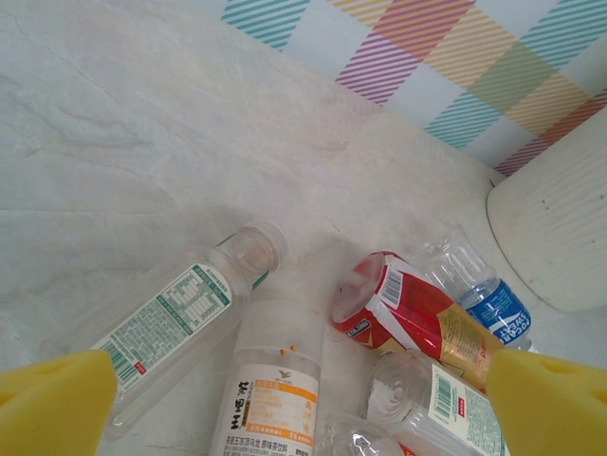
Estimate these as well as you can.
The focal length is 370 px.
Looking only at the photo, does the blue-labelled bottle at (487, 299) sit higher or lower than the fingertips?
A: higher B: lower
A: higher
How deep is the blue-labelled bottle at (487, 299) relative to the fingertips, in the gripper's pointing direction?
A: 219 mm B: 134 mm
A: 219 mm
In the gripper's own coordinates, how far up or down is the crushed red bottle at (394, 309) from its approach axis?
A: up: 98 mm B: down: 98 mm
B: down: 98 mm
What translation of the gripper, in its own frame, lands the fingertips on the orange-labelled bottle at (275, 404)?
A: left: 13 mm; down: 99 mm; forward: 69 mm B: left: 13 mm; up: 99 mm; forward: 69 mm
A: left: 13 mm; down: 99 mm; forward: 69 mm
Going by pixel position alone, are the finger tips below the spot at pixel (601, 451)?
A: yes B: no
B: no
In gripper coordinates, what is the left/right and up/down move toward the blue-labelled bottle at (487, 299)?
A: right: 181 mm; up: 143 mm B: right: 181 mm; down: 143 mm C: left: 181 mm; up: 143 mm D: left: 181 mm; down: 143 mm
B: right: 181 mm; down: 143 mm
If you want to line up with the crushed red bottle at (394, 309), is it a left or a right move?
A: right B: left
A: right
